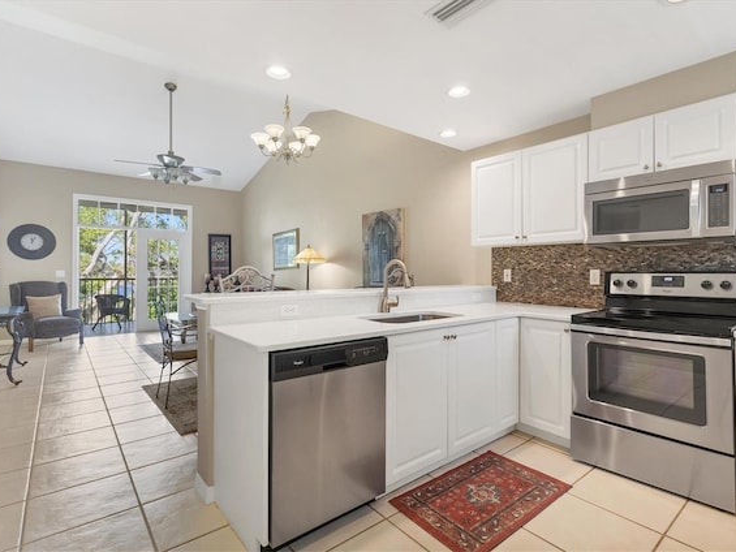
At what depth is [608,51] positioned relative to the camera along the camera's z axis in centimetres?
221

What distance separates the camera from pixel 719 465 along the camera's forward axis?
188 centimetres

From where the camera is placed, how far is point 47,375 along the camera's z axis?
442 cm

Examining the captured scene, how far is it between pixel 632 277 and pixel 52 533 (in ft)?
11.7

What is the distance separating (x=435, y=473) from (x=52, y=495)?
6.91 feet

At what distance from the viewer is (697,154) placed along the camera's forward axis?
2.22 m

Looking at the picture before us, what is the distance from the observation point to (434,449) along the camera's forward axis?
219 centimetres

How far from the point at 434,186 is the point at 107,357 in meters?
4.94

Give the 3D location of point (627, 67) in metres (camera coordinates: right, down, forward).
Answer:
(1.63, -1.32, 2.37)

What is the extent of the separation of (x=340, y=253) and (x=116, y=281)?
17.2ft

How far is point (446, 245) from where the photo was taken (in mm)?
4134

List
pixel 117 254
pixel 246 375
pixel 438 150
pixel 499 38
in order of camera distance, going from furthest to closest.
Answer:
pixel 117 254, pixel 438 150, pixel 499 38, pixel 246 375

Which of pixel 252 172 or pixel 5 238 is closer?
pixel 5 238

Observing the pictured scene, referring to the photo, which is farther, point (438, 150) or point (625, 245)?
point (438, 150)

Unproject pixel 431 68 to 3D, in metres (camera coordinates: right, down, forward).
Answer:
(0.40, -1.30, 2.39)

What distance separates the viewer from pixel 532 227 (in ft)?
9.81

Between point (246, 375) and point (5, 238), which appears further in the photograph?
point (5, 238)

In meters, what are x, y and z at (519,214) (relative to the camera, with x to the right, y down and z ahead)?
(1.22, -0.50, 3.06)

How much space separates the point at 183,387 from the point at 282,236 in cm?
400

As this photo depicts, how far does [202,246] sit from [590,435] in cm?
824

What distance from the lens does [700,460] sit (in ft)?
6.33

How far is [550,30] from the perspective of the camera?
2023mm

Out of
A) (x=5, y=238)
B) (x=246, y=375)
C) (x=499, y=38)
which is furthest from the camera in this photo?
(x=5, y=238)
